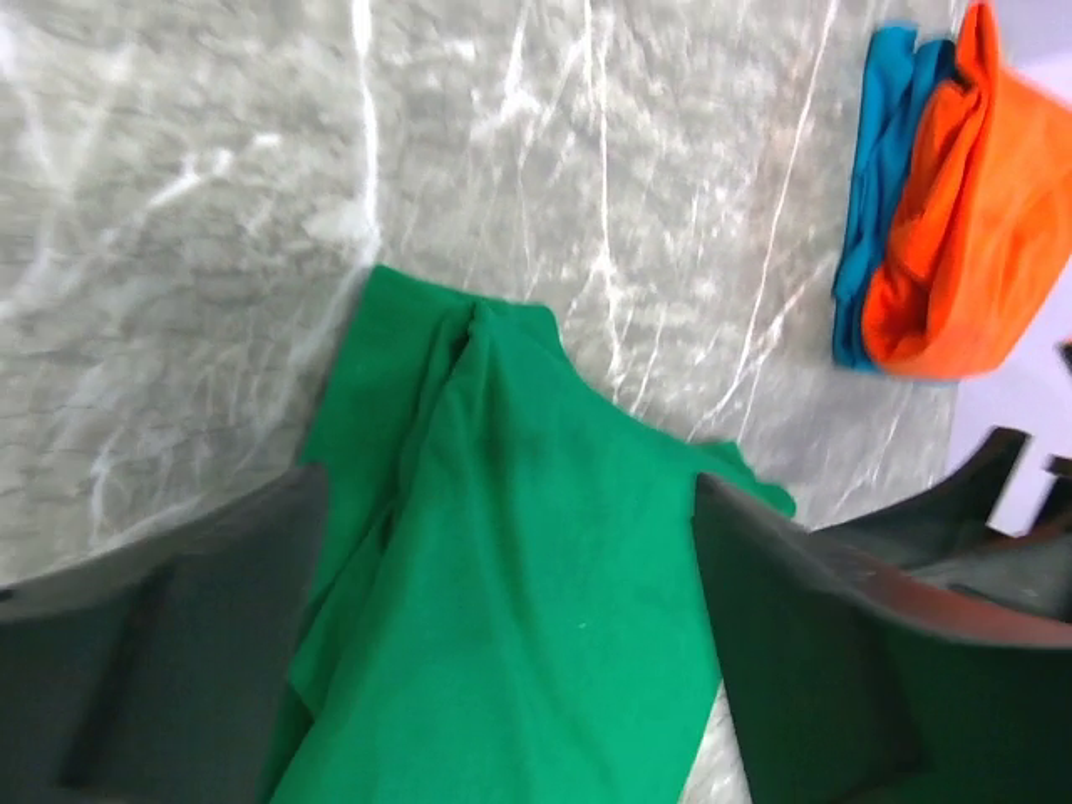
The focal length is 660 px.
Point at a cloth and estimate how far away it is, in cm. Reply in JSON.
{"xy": [901, 76], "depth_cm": 40.6}
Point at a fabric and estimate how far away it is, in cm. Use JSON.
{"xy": [932, 319], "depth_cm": 38.4}
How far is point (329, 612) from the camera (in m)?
0.196
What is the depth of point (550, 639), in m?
0.239
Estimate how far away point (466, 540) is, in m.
0.196
